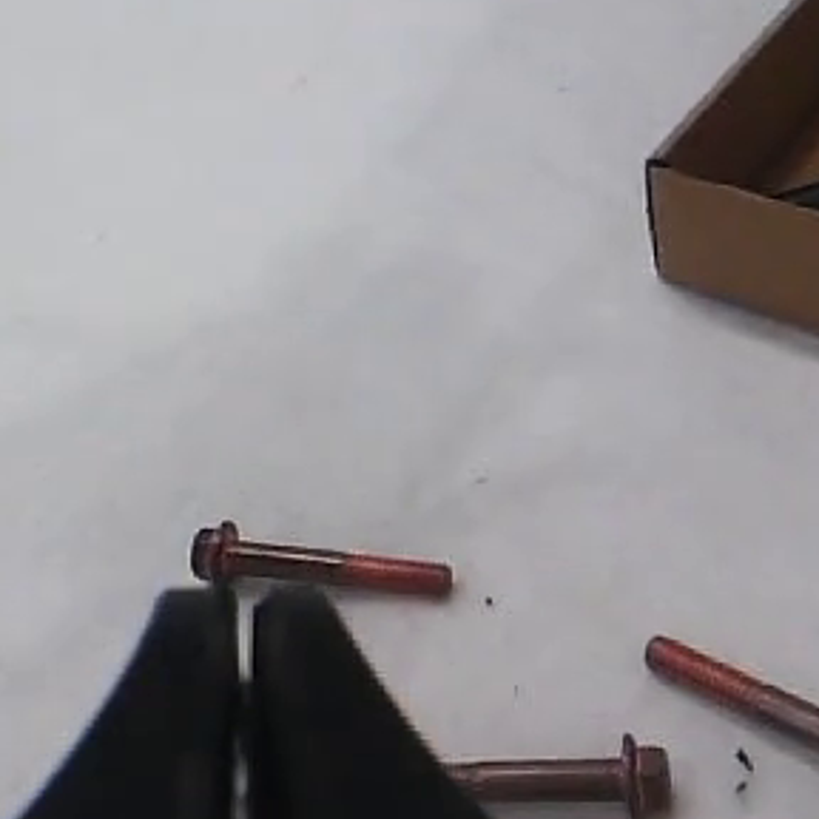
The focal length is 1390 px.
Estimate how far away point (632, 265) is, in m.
0.445
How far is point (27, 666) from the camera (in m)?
0.402
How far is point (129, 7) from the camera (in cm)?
63.5
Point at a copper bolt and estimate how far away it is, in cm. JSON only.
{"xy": [226, 558], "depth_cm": 39.3}
